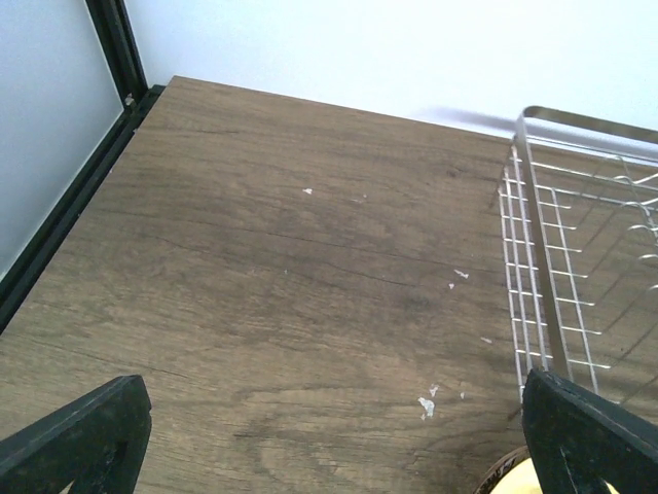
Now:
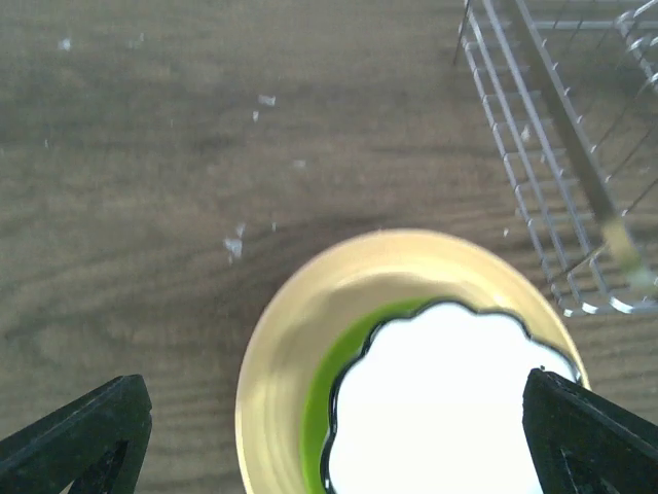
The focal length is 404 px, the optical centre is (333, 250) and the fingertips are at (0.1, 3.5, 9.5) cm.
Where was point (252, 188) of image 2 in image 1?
[445, 353]
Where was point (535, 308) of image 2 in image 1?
out of view
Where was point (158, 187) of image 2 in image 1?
[368, 332]
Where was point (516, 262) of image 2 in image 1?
out of view
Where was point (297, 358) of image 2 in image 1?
out of view
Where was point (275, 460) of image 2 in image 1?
out of view
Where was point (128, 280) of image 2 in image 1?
[336, 413]
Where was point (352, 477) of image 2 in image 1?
out of view
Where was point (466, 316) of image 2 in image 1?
out of view
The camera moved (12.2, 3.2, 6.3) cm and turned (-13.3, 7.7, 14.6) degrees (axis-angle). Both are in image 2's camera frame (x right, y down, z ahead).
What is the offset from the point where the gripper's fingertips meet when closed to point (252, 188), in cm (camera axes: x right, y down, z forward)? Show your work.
Same point in image 1: (445, 353)
Lens distortion: small
Without the rotation = (445, 353) rotated by (13.3, -7.7, -14.6) degrees = (396, 233)
Parallax in x = 396 - 252 = 144 px
Pixels from centre = 396 - 333 = 63 px
Depth = (focal length * move right - pixels from centre * move ahead) / parallax = (404 * 12.2 - 63 * 6.3) / 144 = (4928.8 - 396.9) / 144 = 4531.9 / 144 = 31.5 cm
Right of the camera = (x - centre x) * depth / focal length = (252 - 333) * 31.5 / 404 = -6.3 cm
Down from the camera = (y - centre y) * depth / focal length = (188 - 250) * 31.5 / 404 = -4.8 cm
From the fingertips = (right, down, depth) - fingertips = (-6.3, -4.8, 31.5) - (0.1, 3.5, 9.5) = (-6.4, -8.3, 22.0) cm
If I closed now, would that point be between the fingertips? no
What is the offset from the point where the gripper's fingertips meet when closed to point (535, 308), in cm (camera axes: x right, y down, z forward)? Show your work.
Same point in image 1: out of view, so can't triangulate
Depth: about 24.5 cm
Right of the camera: about 12.4 cm
Down from the camera: about 3.5 cm
From the fingertips = (right, down, depth) - fingertips = (12.4, 3.5, 24.5) - (0.1, 3.5, 9.5) = (12.3, 0.0, 15.0) cm
If I closed now, would that point be between the fingertips? no
